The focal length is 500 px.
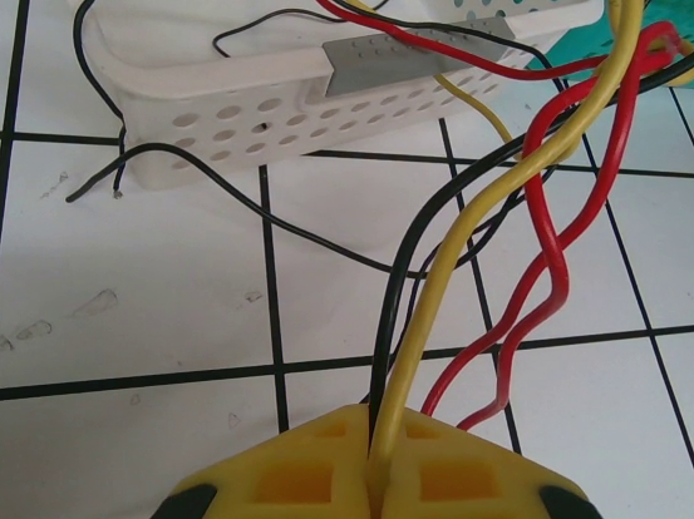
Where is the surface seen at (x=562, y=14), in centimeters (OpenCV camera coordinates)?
(8.8, -10.1, 19.7)

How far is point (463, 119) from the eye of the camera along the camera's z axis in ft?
0.899

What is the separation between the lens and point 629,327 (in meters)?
0.256

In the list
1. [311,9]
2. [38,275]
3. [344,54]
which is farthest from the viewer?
[311,9]

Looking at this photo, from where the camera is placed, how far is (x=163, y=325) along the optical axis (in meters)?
0.190

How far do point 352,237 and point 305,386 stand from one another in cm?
7.0

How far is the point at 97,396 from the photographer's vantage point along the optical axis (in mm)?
175

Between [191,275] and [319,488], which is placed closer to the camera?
[319,488]

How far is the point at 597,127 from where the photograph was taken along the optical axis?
1.007 ft

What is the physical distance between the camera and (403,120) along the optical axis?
0.812 feet

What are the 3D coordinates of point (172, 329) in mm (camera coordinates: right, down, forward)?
(-66, 26, 190)

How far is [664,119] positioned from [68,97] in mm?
359

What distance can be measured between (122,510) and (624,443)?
21.5 cm

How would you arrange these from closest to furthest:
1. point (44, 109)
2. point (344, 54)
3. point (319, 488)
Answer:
1. point (319, 488)
2. point (344, 54)
3. point (44, 109)

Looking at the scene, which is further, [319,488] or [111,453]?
[111,453]

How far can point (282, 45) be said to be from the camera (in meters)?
0.251

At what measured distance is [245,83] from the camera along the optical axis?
0.470 feet

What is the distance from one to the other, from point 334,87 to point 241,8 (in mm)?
127

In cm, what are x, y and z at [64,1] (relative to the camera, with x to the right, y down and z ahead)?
(-12.7, -11.6, 22.5)

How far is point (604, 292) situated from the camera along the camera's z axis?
26.0 cm

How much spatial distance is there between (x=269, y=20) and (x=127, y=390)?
190 millimetres

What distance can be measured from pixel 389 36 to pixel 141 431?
160 mm
